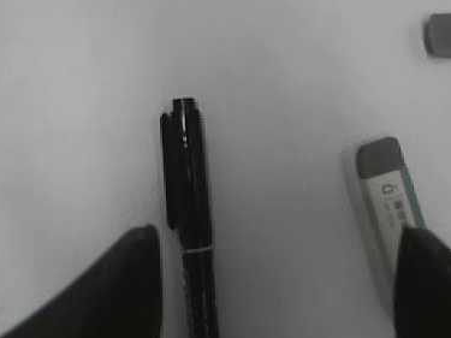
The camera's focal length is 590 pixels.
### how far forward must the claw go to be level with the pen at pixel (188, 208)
6.9 cm

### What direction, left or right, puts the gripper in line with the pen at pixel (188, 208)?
left

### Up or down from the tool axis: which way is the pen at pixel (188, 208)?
down

